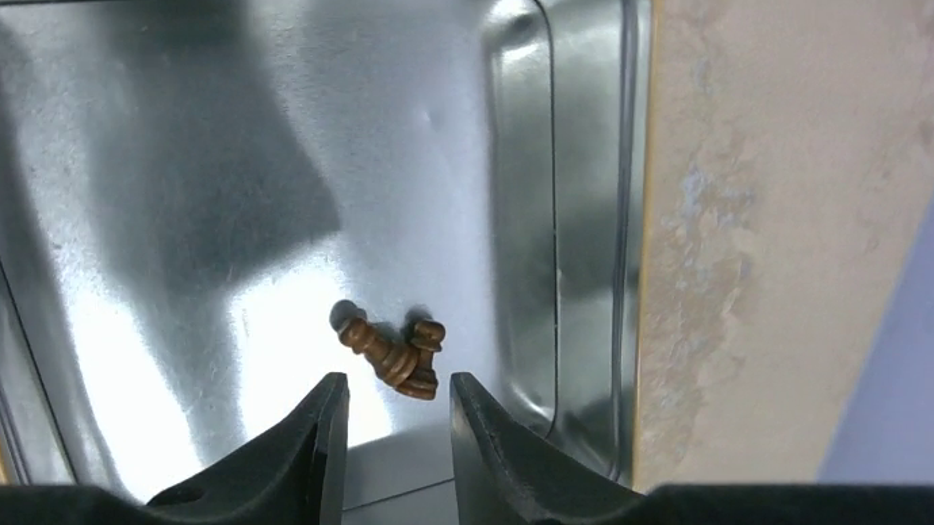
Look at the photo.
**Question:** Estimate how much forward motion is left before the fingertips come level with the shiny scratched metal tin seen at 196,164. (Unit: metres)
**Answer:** 0.065 m

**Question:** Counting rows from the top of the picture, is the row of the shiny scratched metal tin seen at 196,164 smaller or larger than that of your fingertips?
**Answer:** smaller

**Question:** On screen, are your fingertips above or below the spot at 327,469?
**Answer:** above

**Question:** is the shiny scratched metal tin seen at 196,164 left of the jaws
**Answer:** yes

